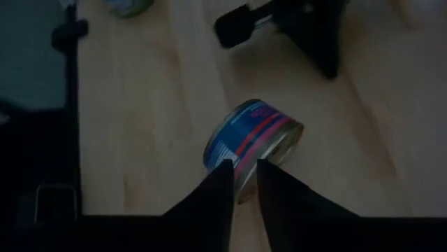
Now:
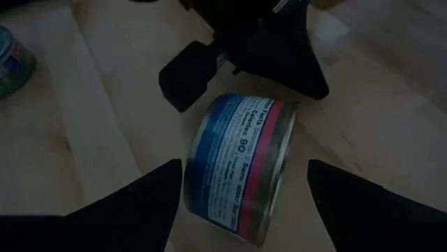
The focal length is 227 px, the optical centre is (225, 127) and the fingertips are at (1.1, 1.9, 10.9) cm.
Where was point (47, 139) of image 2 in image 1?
[163, 53]
